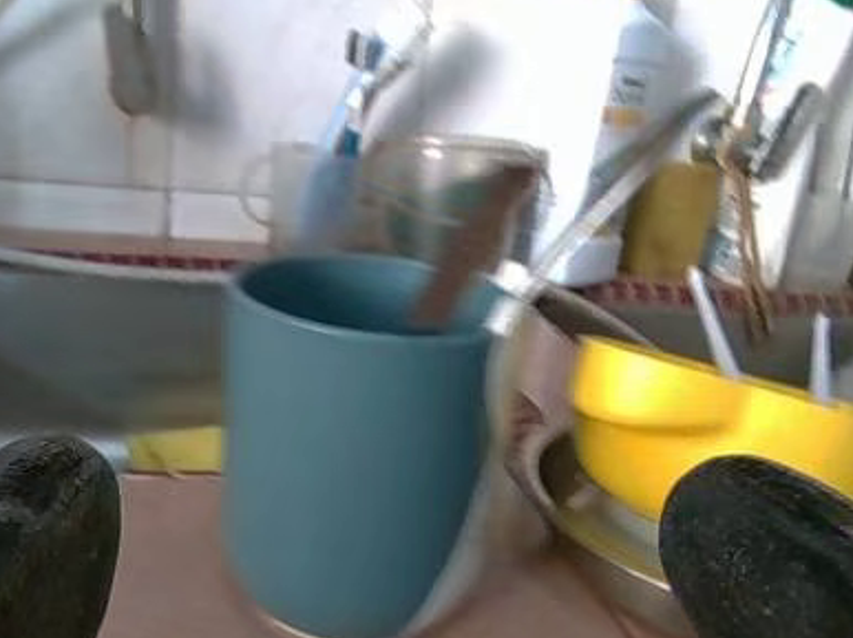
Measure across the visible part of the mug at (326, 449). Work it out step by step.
Actual span ≈ 7.0 cm
Edges: (224, 448), (494, 452)
Span in pixels = √((494 − 224)² + (452 − 448)²) = 270 px
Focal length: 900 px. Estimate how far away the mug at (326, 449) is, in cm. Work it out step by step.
Distance from the camera = focal length × actual span / span in pixels = 900 × 7.0 / 270 = 23.3 cm
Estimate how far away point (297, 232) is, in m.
0.653
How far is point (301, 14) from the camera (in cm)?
65.0
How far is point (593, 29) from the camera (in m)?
0.606
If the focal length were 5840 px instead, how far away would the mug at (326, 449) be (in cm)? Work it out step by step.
Distance from the camera = focal length × actual span / span in pixels = 5840 × 7.0 / 270 = 151.4 cm
